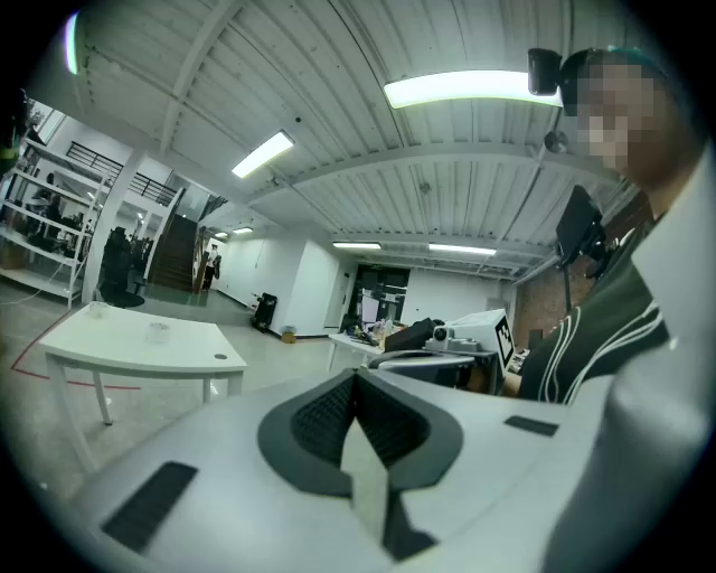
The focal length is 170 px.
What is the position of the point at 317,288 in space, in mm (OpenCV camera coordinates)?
(-852, 52, 3557)

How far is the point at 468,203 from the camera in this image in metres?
1.70

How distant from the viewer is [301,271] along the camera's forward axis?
3157mm

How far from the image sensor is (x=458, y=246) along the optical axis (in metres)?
2.39

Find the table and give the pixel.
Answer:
[147,339]

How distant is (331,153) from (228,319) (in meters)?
3.27

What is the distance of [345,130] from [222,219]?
4.27 m

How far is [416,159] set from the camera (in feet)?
4.10

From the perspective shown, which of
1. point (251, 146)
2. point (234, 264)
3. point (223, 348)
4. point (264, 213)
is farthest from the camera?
point (234, 264)

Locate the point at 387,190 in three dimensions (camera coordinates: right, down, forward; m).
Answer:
(0.389, -1.203, 1.950)

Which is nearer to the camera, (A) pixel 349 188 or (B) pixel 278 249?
(A) pixel 349 188

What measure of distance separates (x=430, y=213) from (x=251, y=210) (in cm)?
318.3

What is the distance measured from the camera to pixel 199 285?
10.365 ft

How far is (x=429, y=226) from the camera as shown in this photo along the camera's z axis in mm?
2465

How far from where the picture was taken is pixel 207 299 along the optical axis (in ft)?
9.83

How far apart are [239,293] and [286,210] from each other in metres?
2.42

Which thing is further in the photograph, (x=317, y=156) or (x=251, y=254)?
(x=251, y=254)

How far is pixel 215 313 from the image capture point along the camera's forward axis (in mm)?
2556
